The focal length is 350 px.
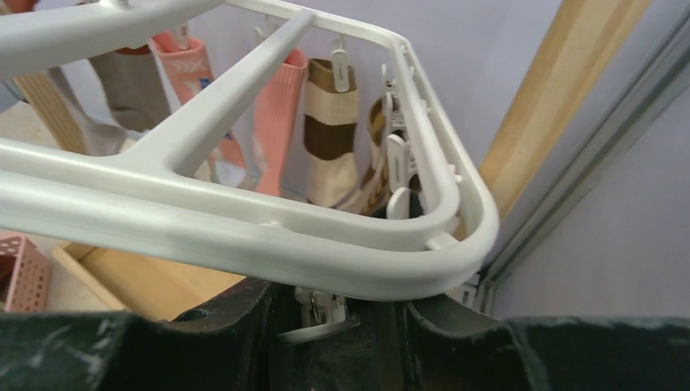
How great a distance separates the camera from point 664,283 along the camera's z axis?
10.48 inches

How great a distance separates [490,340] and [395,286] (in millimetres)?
46

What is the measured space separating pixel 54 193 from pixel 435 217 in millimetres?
95

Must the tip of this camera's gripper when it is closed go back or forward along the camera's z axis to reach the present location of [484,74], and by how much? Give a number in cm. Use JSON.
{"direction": "forward", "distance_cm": 26.0}

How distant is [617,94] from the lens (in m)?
0.360

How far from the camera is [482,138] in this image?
18.48 inches

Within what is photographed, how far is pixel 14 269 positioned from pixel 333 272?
65.0 centimetres

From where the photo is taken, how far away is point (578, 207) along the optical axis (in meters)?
0.440

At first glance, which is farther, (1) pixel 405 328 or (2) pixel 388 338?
(2) pixel 388 338

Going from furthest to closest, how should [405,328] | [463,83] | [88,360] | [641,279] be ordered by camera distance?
[463,83] > [641,279] > [405,328] > [88,360]

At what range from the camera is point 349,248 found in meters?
0.085

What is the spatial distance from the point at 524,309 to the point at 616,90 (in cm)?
31.5

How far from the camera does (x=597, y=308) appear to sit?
0.340 m

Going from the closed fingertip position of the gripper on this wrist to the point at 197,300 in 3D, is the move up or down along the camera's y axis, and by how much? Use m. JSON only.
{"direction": "down", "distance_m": 0.148}

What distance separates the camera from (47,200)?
8.0 cm

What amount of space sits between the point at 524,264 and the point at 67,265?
0.733 m

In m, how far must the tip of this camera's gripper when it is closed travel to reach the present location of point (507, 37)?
0.343

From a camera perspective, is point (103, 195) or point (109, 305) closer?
point (103, 195)

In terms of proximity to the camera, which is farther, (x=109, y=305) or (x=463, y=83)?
(x=109, y=305)

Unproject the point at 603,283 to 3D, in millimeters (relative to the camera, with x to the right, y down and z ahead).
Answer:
(255, 84, 343)

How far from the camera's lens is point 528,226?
20.80 inches

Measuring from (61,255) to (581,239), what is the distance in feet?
2.477

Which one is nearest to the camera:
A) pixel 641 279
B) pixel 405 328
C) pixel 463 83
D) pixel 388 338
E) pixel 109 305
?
pixel 405 328

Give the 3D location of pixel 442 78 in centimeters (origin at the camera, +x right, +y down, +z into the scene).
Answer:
(12.0, -14.8, 43.5)

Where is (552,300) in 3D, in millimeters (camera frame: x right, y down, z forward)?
(260, 128, 439)

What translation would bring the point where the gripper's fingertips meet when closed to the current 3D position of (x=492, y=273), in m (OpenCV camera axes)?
(0.274, 0.118, 0.494)

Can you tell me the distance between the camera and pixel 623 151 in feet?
1.223
